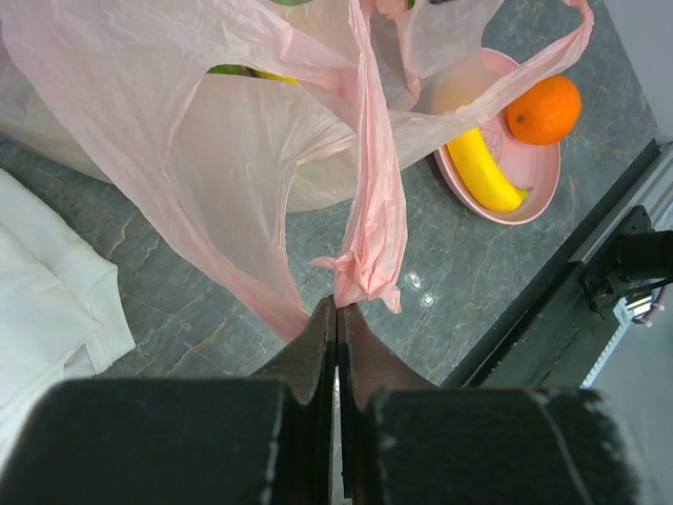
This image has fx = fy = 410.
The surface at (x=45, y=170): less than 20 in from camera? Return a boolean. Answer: True
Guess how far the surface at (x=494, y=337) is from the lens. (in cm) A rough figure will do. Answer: 46
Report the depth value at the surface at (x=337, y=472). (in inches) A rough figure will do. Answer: 3
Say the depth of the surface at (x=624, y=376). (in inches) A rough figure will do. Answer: 22
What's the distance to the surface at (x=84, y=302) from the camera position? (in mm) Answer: 264
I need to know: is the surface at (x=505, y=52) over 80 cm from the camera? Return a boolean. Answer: False
